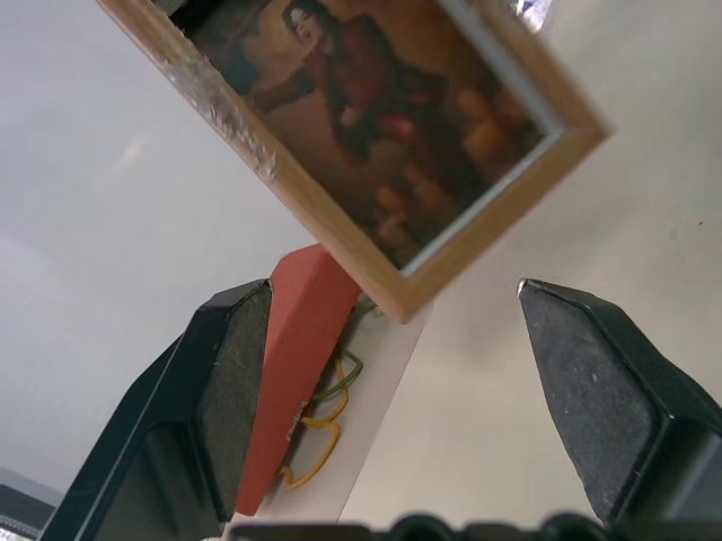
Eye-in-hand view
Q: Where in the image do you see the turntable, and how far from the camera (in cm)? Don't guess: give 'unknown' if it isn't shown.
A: unknown
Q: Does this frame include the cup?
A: No
